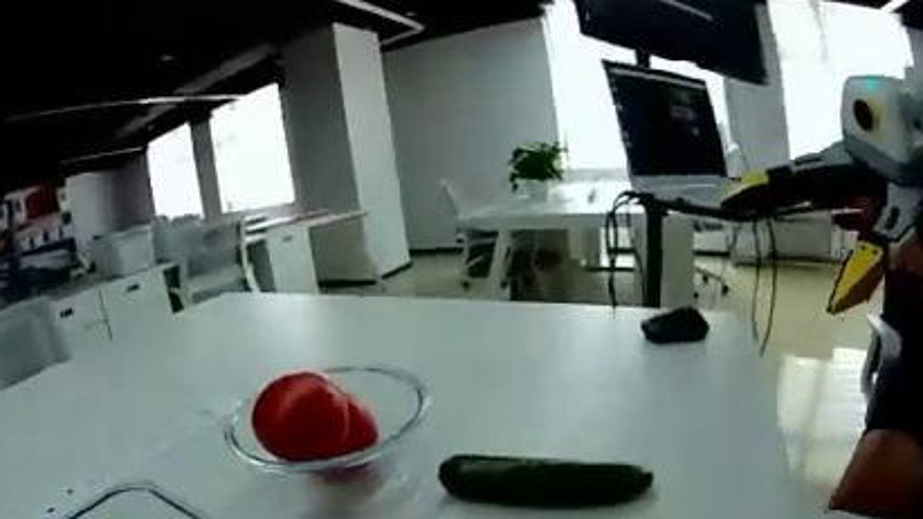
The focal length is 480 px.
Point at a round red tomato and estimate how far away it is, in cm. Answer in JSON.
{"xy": [302, 412], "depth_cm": 30.7}
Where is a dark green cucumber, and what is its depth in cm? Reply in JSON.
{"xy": [492, 479], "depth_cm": 32.3}
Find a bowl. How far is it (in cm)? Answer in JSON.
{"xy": [387, 389], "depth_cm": 41.6}
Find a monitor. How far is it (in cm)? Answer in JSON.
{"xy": [665, 113], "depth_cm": 74.1}
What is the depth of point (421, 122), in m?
4.69
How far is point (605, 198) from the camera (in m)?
2.34
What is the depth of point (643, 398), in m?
0.43
